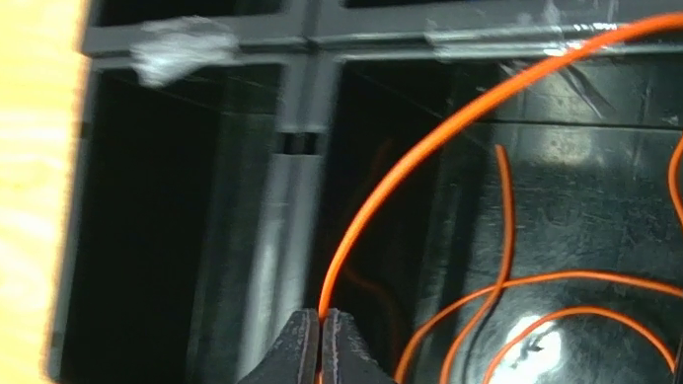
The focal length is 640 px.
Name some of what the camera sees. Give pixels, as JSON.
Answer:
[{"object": "orange cable", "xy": [494, 95]}]

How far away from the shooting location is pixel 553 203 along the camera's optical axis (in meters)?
0.229

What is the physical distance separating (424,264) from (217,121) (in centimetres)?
13.0

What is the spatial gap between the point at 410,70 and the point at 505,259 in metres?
0.083

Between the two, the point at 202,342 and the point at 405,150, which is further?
the point at 202,342

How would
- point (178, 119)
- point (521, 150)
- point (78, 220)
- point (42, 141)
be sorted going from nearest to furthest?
point (521, 150) → point (78, 220) → point (178, 119) → point (42, 141)

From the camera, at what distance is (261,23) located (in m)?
0.203

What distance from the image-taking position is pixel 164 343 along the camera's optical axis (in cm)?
30.6

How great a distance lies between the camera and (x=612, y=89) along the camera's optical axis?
221 millimetres

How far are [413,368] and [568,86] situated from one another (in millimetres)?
120

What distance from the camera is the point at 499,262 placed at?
237mm

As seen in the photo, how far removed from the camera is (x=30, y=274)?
16.19 inches

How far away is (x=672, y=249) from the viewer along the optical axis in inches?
8.10

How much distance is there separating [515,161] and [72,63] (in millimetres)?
300

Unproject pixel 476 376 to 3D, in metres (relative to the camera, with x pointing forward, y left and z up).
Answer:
(0.235, -0.050, -0.069)

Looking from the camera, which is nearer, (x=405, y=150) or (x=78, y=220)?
(x=405, y=150)

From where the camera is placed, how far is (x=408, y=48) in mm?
180

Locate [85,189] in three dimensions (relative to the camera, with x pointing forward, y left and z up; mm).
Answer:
(264, 107, 1)
